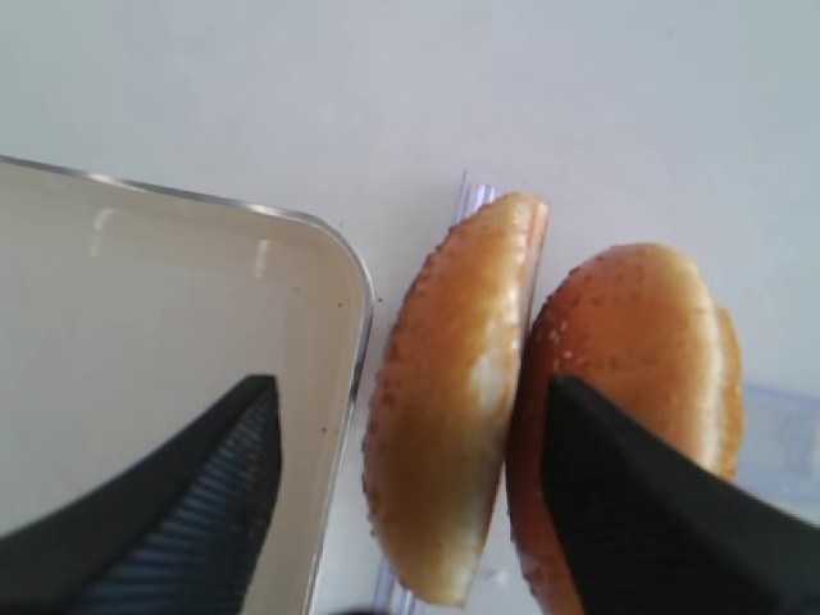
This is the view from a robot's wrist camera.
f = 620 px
Measured from the fingertips, the tray at [146, 295] is 5.4 inches away.
